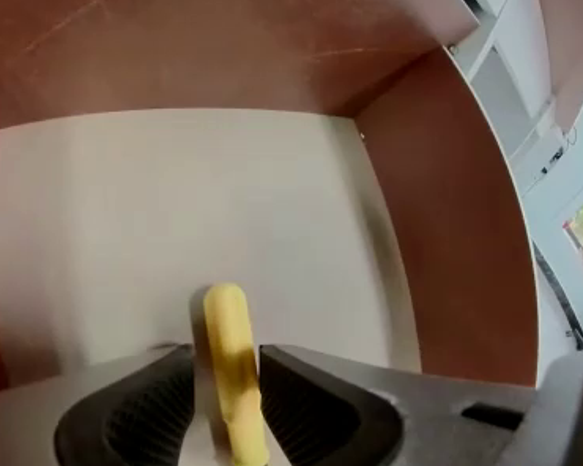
Taking 20cm as the threshold, is point (166, 293) beyond it from the camera?
Answer: No
Taking 9cm as the threshold, is point (256, 79) beyond it from the camera?
Answer: Yes
Taking 4cm as the threshold, is the screwdriver at (237, 386) beyond it from the camera?
Answer: Yes
Taking 20cm as the threshold, is point (81, 230) beyond it from the camera?
Answer: No
Taking 4.1cm as the threshold, is point (136, 172) beyond it from the camera?
Answer: Yes
Which is the closer of the two, point (423, 395) or point (152, 103)?
Answer: Point (423, 395)
